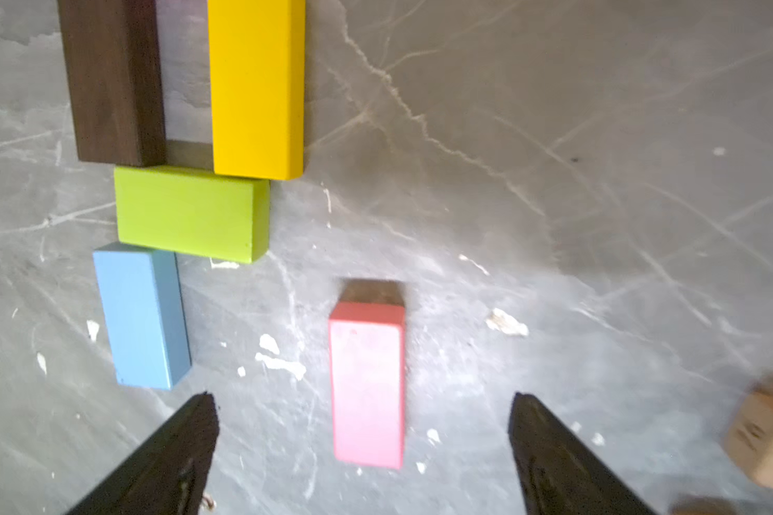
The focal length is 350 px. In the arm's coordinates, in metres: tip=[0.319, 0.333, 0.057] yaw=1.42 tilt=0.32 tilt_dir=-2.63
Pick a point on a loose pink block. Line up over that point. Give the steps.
Loose pink block: at (368, 387)
Going straight down, the gripper lands at: (378, 337)
Offset right in the picture ≈ -0.004 m
Offset up in the picture ≈ -0.021 m
Picture right, in the arm's axes = (cos(yaw), sin(yaw)) = (cos(1.42), sin(1.42)) = (0.150, 0.989)
Picture up, in the arm's axes = (-sin(yaw), cos(yaw)) = (-0.989, 0.150)
Move = offset right × picture right + offset up × picture up = -0.004 × (0.150, 0.989) + (-0.021) × (-0.989, 0.150) = (0.020, -0.007) m
Target = tip + move = (0.319, 0.333) + (0.020, -0.007) = (0.339, 0.326) m
Distance to move = √(0.020² + (-0.007)²) = 0.021 m
Lined up to begin with (within 0.02 m)? 0.021 ≥ 0.02, so no
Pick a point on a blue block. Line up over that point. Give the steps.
Blue block: at (141, 316)
Going straight down, the gripper lands at: (378, 337)
Offset right in the picture ≈ -0.102 m
Offset up in the picture ≈ -0.003 m
Picture right, in the arm's axes = (cos(yaw), sin(yaw)) = (cos(1.42), sin(1.42)) = (0.150, 0.989)
Picture up, in the arm's axes = (-sin(yaw), cos(yaw)) = (-0.989, 0.150)
Move = offset right × picture right + offset up × picture up = -0.102 × (0.150, 0.989) + (-0.003) × (-0.989, 0.150) = (-0.012, -0.101) m
Target = tip + move = (0.319, 0.333) + (-0.012, -0.101) = (0.307, 0.232) m
Distance to move = √((-0.012)² + (-0.101)²) = 0.102 m
Lined up to begin with (within 0.02 m)? 0.102 ≥ 0.02, so no
